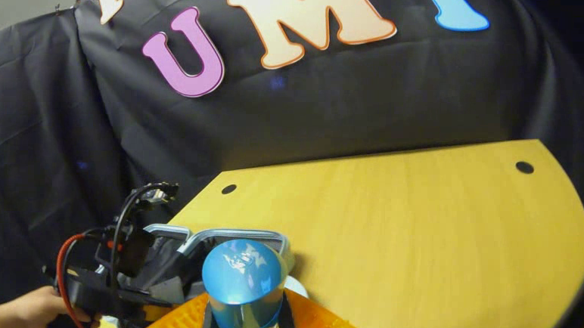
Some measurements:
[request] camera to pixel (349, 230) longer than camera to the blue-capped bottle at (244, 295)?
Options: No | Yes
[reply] Yes
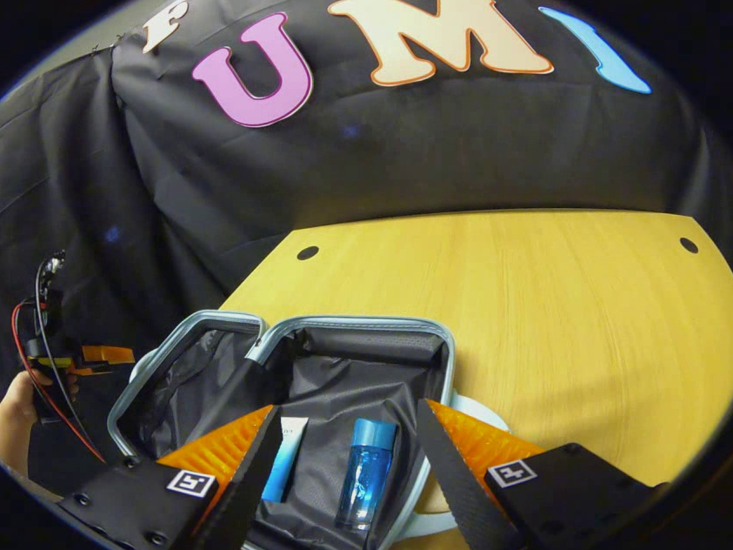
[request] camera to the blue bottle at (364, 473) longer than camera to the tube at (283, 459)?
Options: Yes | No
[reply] No
